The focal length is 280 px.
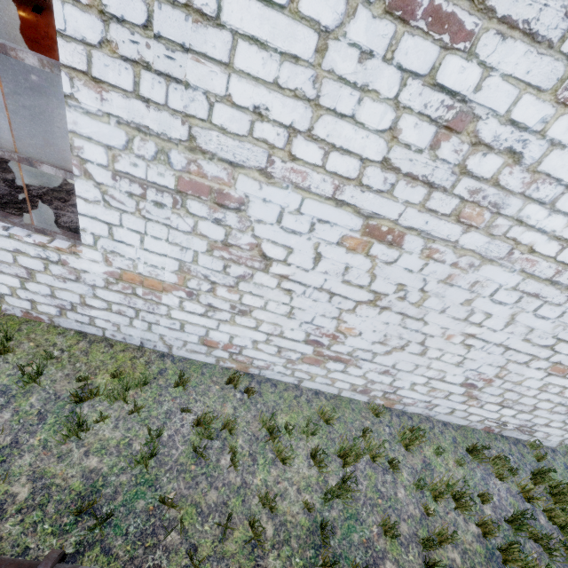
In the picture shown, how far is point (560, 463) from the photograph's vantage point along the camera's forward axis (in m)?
6.43

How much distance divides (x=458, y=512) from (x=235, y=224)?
5989 millimetres

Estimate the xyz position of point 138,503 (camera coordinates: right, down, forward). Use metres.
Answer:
(-1.82, 2.76, 3.56)

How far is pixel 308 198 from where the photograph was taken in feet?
10.6

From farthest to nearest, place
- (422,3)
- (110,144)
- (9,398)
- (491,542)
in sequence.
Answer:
(491,542), (9,398), (110,144), (422,3)

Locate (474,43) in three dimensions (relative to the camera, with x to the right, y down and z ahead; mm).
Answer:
(1568, -1985, 2340)

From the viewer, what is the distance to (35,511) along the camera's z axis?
3.22 meters

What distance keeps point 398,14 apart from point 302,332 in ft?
12.6

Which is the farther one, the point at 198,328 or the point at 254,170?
the point at 198,328

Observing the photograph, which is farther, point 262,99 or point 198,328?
point 198,328

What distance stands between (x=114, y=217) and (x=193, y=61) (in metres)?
2.00

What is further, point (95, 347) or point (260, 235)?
point (95, 347)

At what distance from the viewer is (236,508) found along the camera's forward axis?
3859 mm

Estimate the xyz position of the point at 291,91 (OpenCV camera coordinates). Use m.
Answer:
(0.07, -1.77, 2.61)

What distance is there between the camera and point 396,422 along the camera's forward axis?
18.9 ft

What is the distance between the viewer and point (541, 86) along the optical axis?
250 centimetres

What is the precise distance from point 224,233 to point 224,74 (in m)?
1.63

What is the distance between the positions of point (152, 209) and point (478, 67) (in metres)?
3.53

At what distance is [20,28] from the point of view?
13.1 metres

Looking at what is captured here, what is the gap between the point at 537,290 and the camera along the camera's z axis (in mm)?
3883

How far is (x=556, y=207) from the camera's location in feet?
10.3

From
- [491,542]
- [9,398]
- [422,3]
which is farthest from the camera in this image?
[491,542]

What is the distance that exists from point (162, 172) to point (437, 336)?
4.56 metres
